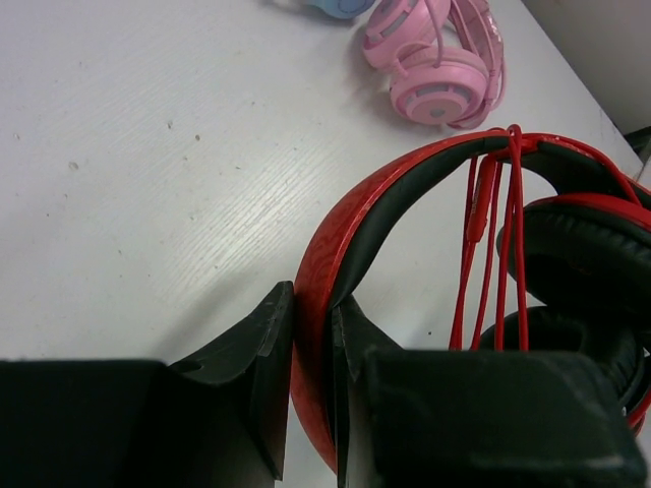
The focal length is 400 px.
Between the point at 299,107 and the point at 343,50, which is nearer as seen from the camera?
the point at 299,107

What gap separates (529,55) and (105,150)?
59.1cm

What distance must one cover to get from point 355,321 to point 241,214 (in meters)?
0.30

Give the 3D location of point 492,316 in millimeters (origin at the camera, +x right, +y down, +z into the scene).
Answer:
(203, 83, 488)

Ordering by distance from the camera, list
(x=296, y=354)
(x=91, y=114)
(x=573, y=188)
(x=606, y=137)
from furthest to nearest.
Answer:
(x=606, y=137), (x=91, y=114), (x=573, y=188), (x=296, y=354)

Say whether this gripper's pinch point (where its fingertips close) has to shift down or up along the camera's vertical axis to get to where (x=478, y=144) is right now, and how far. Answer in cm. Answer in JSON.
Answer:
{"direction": "up", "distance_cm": 5.6}

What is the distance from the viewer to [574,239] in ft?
0.58

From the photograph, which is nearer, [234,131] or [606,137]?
[234,131]

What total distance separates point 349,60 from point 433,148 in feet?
1.22

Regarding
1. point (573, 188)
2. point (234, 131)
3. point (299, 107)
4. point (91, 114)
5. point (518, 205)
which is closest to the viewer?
point (518, 205)

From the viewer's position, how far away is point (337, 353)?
0.09m

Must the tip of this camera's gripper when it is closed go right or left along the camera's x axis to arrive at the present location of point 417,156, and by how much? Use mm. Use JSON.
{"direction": "right", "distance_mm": 37}

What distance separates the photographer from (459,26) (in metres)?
0.51

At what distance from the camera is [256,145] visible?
0.40 metres

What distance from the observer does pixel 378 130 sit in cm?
46.5

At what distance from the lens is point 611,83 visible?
633mm

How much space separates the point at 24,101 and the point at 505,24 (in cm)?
60.8

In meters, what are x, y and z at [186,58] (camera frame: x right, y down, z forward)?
(-0.140, -0.188, 0.389)

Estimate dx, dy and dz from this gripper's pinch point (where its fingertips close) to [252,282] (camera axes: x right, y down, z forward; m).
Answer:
(-0.067, 0.015, 0.234)

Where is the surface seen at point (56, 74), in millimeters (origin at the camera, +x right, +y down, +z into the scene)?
(-237, -152, 342)

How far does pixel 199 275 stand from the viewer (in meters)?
0.36

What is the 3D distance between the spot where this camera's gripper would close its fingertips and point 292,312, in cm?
2.5

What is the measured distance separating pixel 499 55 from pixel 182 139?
1.335 feet

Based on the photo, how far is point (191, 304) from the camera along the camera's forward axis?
1.178 feet

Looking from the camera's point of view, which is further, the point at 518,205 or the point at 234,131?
the point at 234,131

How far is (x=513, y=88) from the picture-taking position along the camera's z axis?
0.56 meters

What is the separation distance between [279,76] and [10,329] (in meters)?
0.34
